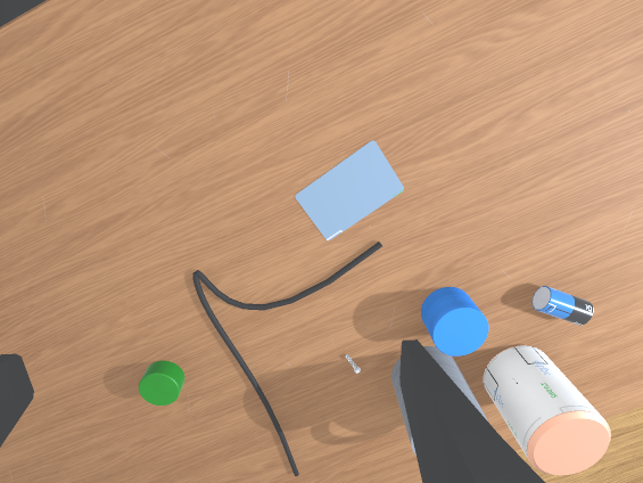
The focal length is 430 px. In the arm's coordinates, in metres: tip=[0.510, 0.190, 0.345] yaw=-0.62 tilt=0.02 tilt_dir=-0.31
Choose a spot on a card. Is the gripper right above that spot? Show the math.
Card: pixel (349, 190)
Where the gripper would land: (276, 174)
Error right in the picture: about 0.065 m
Error up in the picture: about -0.016 m
Picture right, in the arm's axes = (cos(yaw), sin(yaw)) = (cos(-0.62), sin(-0.62)) = (0.814, -0.581)
Picture up, in the arm's axes = (-sin(yaw), cos(yaw)) = (0.581, 0.814)
Move = error right * picture right + error up * picture up = 0.065 * (0.814, -0.581) + (-0.016) * (0.581, 0.814) = (0.044, -0.051) m
Goal = tip + move = (0.510, 0.190) + (0.044, -0.051) = (0.554, 0.139) m
Distance to move = sqrt(0.044^2 + (-0.051)^2) = 0.067 m
Lined up (within 0.02 m)? 0.067 >= 0.02, so no
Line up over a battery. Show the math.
Battery: pixel (562, 305)
Where the gripper would land: (276, 174)
Error right in the picture: about 0.270 m
Error up in the picture: about -0.130 m
Picture right, in the arm's axes = (cos(yaw), sin(yaw)) = (cos(-0.62), sin(-0.62)) = (0.814, -0.581)
Picture up, in the arm's axes = (-sin(yaw), cos(yaw)) = (0.581, 0.814)
Move = error right * picture right + error up * picture up = 0.270 * (0.814, -0.581) + (-0.130) * (0.581, 0.814) = (0.144, -0.263) m
Goal = tip + move = (0.510, 0.190) + (0.144, -0.263) = (0.654, -0.073) m
Distance to move = sqrt(0.144^2 + (-0.263)^2) = 0.300 m
Lined up before the move (within 0.02 m)? 0.300 >= 0.02, so no
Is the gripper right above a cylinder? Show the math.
Cylinder: pixel (454, 321)
Where the gripper would land: (276, 174)
Error right in the picture: about 0.157 m
Error up in the picture: about -0.131 m
Picture right, in the arm's axes = (cos(yaw), sin(yaw)) = (cos(-0.62), sin(-0.62)) = (0.814, -0.581)
Picture up, in the arm's axes = (-sin(yaw), cos(yaw)) = (0.581, 0.814)
Move = error right * picture right + error up * picture up = 0.157 * (0.814, -0.581) + (-0.131) * (0.581, 0.814) = (0.052, -0.198) m
Goal = tip + move = (0.510, 0.190) + (0.052, -0.198) = (0.562, -0.008) m
Distance to move = sqrt(0.052^2 + (-0.198)^2) = 0.205 m
Lined up (within 0.02 m)? 0.205 >= 0.02, so no
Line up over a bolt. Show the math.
Bolt: pixel (354, 366)
Where the gripper would land: (276, 174)
Error right in the picture: about 0.070 m
Error up in the picture: about -0.204 m
Picture right, in the arm's axes = (cos(yaw), sin(yaw)) = (cos(-0.62), sin(-0.62)) = (0.814, -0.581)
Picture up, in the arm's axes = (-sin(yaw), cos(yaw)) = (0.581, 0.814)
Move = error right * picture right + error up * picture up = 0.070 * (0.814, -0.581) + (-0.204) * (0.581, 0.814) = (-0.062, -0.207) m
Goal = tip + move = (0.510, 0.190) + (-0.062, -0.207) = (0.448, -0.017) m
Distance to move = sqrt((-0.062)^2 + (-0.207)^2) = 0.216 m
Lined up before the move (within 0.02 m)? 0.216 >= 0.02, so no
